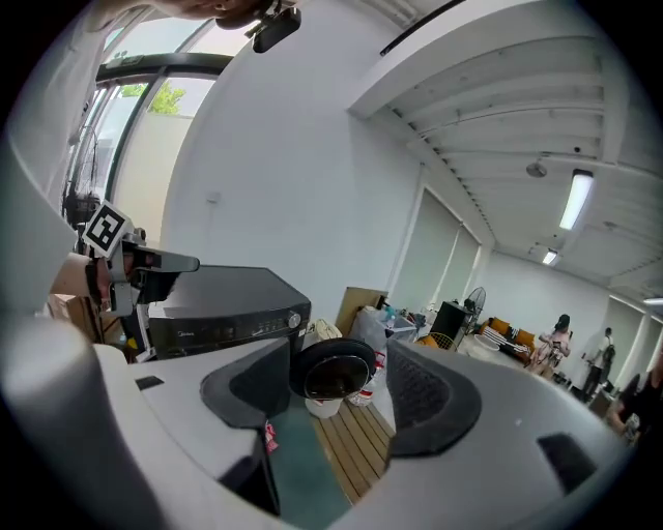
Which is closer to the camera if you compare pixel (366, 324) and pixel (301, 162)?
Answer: pixel (301, 162)
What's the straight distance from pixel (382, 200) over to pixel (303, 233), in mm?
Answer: 930
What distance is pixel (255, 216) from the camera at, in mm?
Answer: 1122
